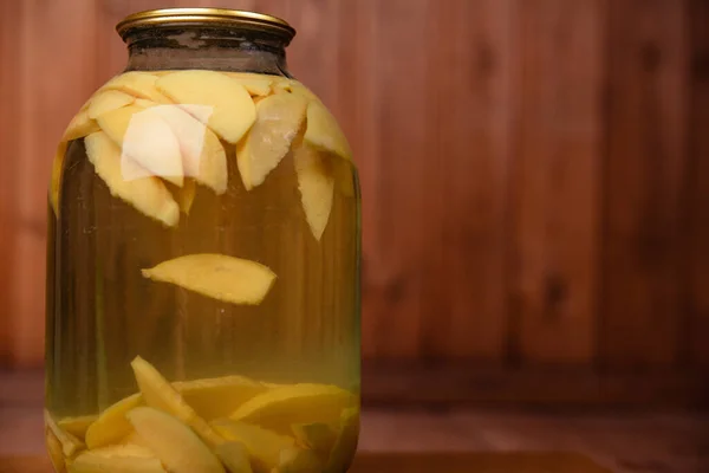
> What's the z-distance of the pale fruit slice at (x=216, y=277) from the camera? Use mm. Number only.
588
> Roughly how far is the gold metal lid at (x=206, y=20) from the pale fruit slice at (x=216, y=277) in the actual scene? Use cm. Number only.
12.5
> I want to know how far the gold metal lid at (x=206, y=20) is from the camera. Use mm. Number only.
602
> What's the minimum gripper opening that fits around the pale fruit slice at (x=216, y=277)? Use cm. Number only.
2.1
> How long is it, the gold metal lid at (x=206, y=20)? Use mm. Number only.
87
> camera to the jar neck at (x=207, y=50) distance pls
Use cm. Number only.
61.9
